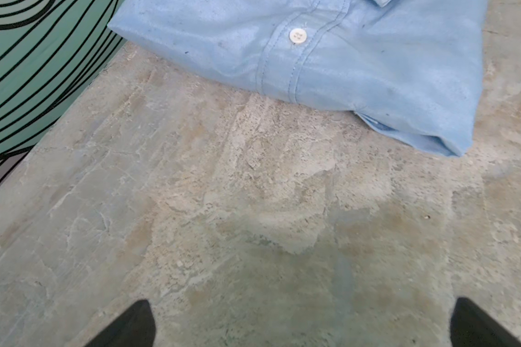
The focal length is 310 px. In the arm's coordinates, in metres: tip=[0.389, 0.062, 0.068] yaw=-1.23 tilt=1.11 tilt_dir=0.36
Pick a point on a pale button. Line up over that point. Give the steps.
Pale button: at (297, 34)
Spot straight below the gripper: (304, 336)
Offset right in the image ≈ -0.002 m
Offset up in the image ≈ 0.157 m
Image right, in the arm's axes = (cos(yaw), sin(yaw)) = (cos(-1.23), sin(-1.23)) = (0.334, -0.942)
Image up, in the arm's axes = (-sin(yaw), cos(yaw)) = (0.942, 0.334)
Move = offset right × image right + offset up × image up = -0.002 × (0.334, -0.942) + 0.157 × (0.942, 0.334) = (0.147, 0.054) m
Target = tip + move = (0.389, 0.062) + (0.147, 0.054) = (0.536, 0.116) m
Distance to move = √(0.147² + 0.054²) = 0.157 m
Lined up before moving (within 0.02 m)? 0.157 ≥ 0.02, so no
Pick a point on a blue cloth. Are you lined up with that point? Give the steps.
Blue cloth: at (217, 8)
Spot straight below the gripper: (304, 336)
Offset right in the image ≈ -0.060 m
Offset up in the image ≈ 0.191 m
Image right, in the arm's axes = (cos(yaw), sin(yaw)) = (cos(-1.23), sin(-1.23)) = (0.334, -0.942)
Image up, in the arm's axes = (-sin(yaw), cos(yaw)) = (0.942, 0.334)
Move = offset right × image right + offset up × image up = -0.060 × (0.334, -0.942) + 0.191 × (0.942, 0.334) = (0.160, 0.120) m
Target = tip + move = (0.389, 0.062) + (0.160, 0.120) = (0.549, 0.182) m
Distance to move = √(0.160² + 0.120²) = 0.200 m
Lined up (within 0.02 m)? 0.200 ≥ 0.02, so no
